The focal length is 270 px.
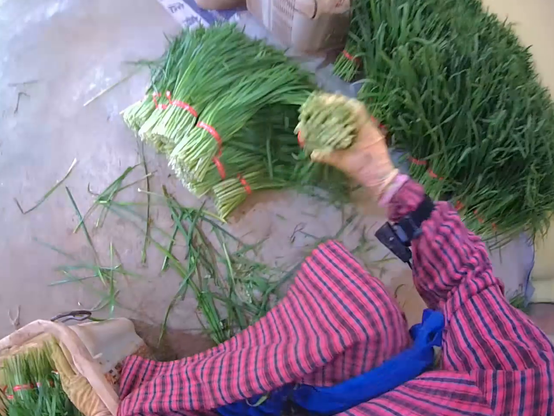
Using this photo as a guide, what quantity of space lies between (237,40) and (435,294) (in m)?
0.782

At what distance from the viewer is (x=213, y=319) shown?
666 mm

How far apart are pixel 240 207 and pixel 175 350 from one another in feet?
1.480

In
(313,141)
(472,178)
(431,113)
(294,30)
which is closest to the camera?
(313,141)

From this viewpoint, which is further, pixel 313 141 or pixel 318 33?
pixel 318 33

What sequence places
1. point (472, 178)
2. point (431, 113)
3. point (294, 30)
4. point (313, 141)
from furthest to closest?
point (294, 30) > point (472, 178) > point (431, 113) > point (313, 141)

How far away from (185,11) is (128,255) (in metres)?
1.035

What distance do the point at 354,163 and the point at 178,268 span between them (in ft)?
1.780

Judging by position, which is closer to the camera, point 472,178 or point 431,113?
point 431,113

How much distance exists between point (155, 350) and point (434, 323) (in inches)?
27.02

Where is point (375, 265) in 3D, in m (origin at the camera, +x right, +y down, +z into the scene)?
(0.306, 0.176, 0.769)

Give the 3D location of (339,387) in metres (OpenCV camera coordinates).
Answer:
(0.092, 0.235, 0.288)

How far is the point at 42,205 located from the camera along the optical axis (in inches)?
26.49

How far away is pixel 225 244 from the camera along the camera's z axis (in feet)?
2.331

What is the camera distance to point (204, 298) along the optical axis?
26.47 inches

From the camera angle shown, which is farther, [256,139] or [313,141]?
[256,139]

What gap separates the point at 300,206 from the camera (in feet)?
2.514

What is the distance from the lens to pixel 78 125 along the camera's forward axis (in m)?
0.728

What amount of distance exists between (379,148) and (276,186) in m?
0.405

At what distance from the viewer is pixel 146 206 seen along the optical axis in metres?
0.707

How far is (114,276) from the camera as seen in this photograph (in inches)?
26.07

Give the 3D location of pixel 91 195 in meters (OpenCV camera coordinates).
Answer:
(-0.575, -0.036, 0.690)

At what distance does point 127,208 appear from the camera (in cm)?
70.1
